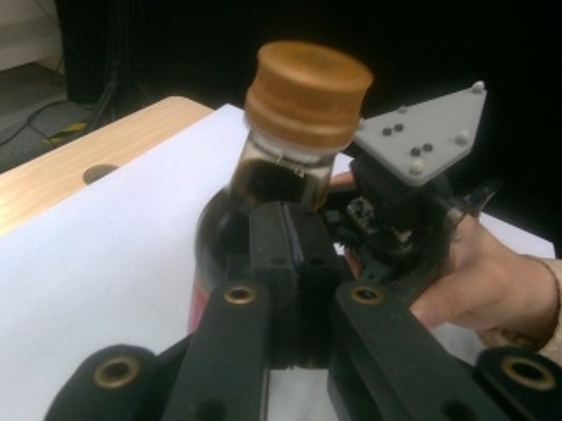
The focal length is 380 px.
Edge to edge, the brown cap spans 0.035 metres.
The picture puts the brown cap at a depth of 0.112 metres.
